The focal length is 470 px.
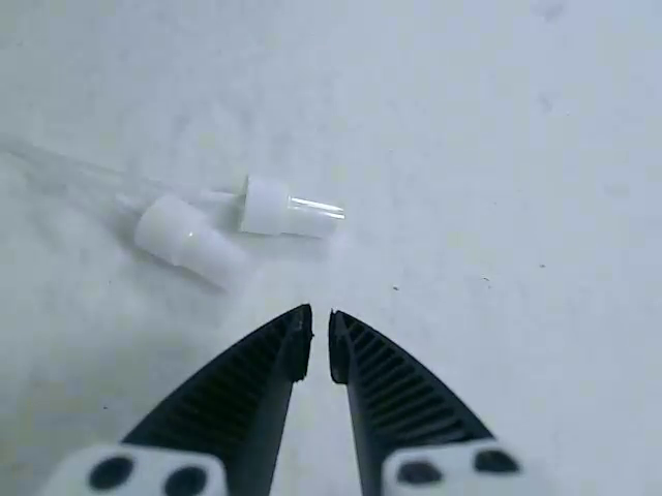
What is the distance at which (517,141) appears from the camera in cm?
28.8

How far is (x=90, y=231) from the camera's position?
199 millimetres

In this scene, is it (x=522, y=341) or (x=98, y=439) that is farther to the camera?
(x=522, y=341)

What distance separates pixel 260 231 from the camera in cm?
20.9

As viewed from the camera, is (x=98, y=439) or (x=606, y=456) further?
(x=606, y=456)

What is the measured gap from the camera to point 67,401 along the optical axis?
17.0 cm

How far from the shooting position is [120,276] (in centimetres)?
19.5

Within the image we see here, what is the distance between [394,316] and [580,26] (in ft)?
0.982

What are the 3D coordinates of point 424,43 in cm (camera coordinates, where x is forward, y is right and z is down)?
(30.4, 5.4, -13.3)

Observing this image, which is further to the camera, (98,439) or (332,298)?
(332,298)

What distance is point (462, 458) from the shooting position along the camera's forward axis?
0.253ft

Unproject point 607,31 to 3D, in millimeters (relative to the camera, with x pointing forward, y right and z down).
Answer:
(371, 211, -173)

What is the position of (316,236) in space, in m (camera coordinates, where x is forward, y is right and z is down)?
(0.217, -0.012, -0.006)

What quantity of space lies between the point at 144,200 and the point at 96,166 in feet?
0.088

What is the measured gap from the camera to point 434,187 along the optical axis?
25.5cm

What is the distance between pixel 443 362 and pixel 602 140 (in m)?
0.201

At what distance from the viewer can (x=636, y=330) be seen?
253 mm

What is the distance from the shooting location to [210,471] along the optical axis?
7.3 cm

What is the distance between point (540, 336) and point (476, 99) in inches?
5.96

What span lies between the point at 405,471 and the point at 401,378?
32 mm

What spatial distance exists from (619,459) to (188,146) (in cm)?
25.5

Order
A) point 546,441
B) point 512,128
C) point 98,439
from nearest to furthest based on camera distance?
point 98,439 → point 546,441 → point 512,128

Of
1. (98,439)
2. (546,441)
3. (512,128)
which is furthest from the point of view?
(512,128)
